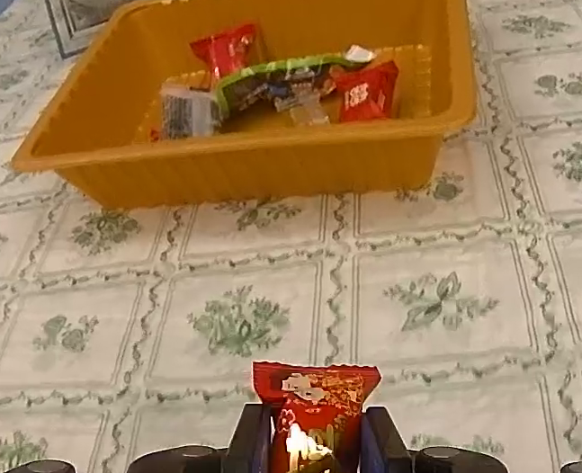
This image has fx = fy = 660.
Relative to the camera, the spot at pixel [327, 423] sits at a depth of 5.4 in.
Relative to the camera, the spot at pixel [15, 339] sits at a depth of 14.2 in.
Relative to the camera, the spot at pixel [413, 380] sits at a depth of 11.0 in.
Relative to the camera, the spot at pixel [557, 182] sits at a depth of 13.8 in.
